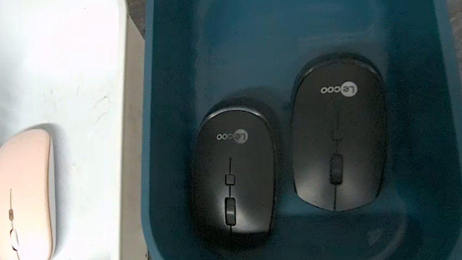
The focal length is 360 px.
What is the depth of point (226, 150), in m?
0.230
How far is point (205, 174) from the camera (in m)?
0.232
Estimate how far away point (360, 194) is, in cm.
21.1
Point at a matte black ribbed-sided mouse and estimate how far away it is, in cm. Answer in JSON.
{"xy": [234, 149], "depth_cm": 22.8}
